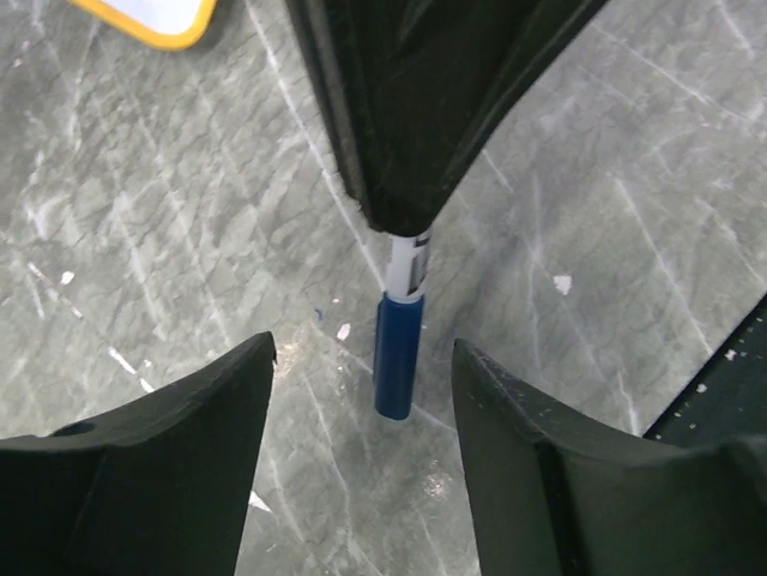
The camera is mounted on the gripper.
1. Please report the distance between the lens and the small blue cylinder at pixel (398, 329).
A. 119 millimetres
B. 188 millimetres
A. 119 millimetres
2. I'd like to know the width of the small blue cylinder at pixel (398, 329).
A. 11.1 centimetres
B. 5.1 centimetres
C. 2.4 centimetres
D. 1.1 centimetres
D. 1.1 centimetres
